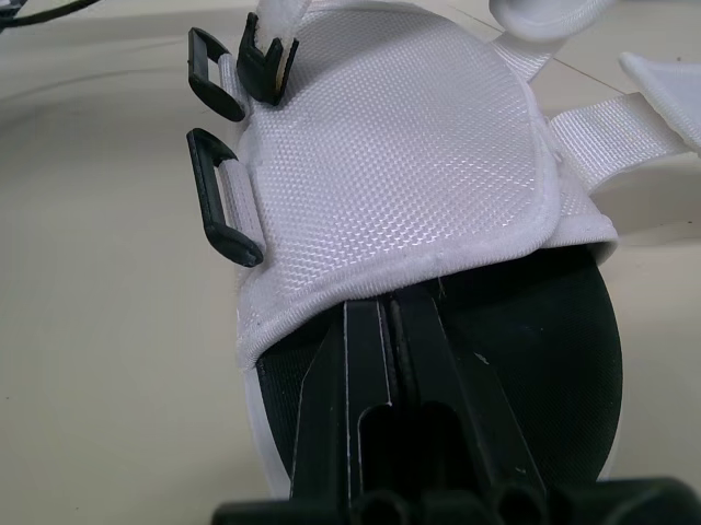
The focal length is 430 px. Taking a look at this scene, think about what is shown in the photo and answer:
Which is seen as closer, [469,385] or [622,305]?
[469,385]

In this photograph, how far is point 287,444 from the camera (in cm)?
9.0

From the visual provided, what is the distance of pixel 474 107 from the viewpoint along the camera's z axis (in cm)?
10.8

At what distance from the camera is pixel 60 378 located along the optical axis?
0.102 metres

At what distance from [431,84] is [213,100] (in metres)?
0.058

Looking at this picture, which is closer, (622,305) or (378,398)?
(378,398)

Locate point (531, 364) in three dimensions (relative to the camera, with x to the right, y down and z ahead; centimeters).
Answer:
(4.1, 2.2, 9.7)

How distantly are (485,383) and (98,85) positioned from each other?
238 mm

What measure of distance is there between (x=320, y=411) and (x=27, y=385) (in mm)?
82

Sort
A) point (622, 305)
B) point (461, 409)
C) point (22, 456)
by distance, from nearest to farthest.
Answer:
point (461, 409), point (22, 456), point (622, 305)

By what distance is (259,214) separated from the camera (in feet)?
0.327

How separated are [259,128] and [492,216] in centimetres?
6.5

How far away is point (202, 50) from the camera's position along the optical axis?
4.62 inches

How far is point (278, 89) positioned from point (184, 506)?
10.0 centimetres

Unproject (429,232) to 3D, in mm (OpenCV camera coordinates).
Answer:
(15, -6, 83)

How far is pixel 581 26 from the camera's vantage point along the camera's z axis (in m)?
0.121

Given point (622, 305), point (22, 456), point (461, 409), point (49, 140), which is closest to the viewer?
point (461, 409)

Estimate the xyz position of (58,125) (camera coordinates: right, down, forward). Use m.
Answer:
(-0.130, -0.063, 0.189)

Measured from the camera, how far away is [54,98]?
0.675 ft

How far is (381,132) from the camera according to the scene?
103 mm

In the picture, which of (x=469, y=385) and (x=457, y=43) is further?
(x=457, y=43)

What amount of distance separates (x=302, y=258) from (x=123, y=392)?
0.055 m

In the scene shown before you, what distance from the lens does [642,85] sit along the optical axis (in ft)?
0.386
